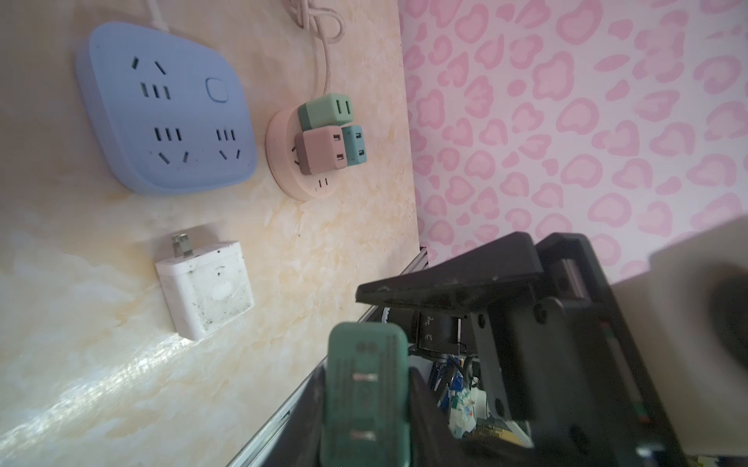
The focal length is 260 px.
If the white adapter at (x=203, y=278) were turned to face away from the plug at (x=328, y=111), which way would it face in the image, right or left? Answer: Left
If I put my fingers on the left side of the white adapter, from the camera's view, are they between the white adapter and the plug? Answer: No
